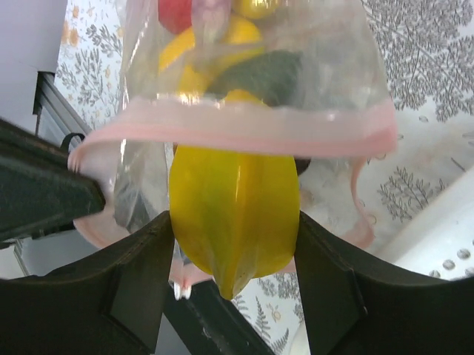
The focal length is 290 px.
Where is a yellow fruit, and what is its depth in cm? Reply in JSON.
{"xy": [234, 201], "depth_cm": 10.5}
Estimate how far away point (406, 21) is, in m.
0.20
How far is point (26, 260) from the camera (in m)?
0.79
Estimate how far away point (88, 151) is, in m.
0.10
